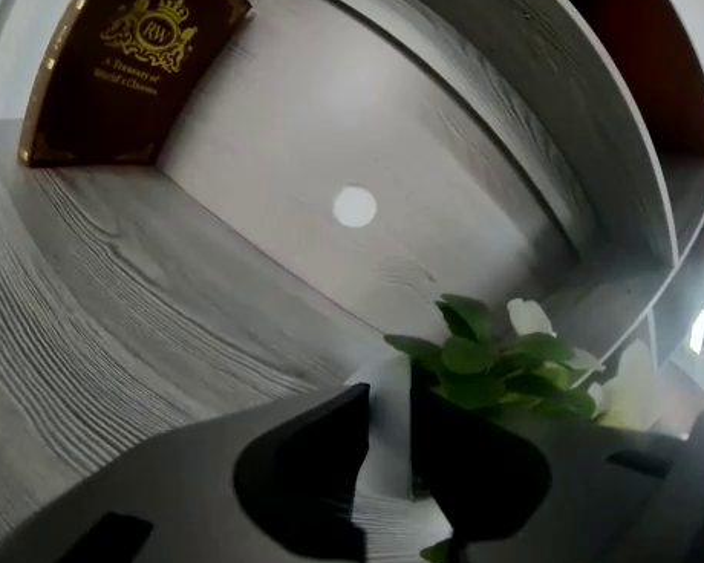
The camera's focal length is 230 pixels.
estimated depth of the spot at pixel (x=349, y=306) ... 306 mm
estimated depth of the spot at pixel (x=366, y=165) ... 231 mm
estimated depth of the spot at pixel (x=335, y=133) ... 218 mm
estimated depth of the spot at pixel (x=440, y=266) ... 275 mm
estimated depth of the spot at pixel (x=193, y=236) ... 209 mm
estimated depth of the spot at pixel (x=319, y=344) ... 221 mm
